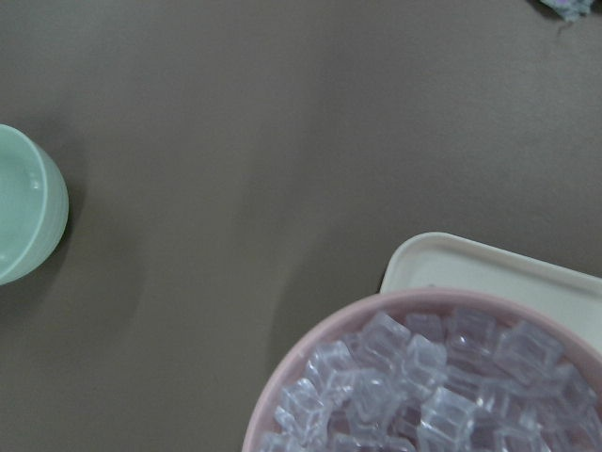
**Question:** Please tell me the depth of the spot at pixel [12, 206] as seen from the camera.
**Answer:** 391 mm

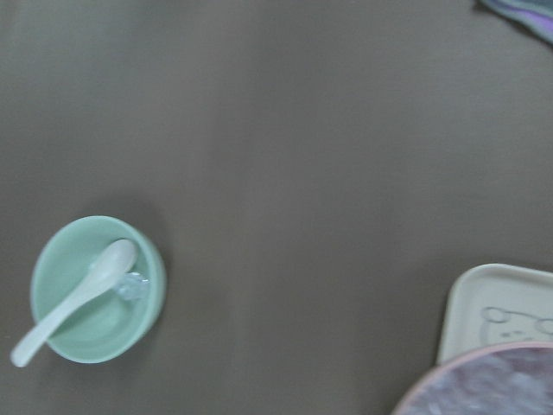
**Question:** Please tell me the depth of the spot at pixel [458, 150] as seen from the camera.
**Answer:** 358 mm

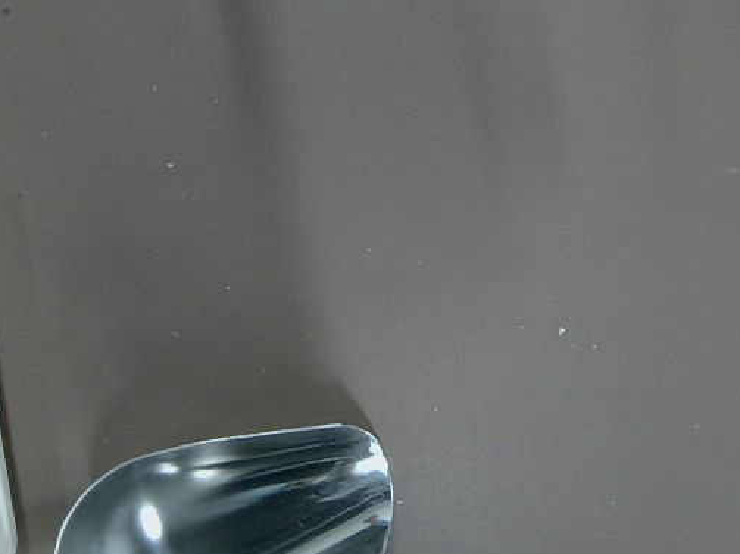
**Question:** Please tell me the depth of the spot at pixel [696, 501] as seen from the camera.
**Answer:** 329 mm

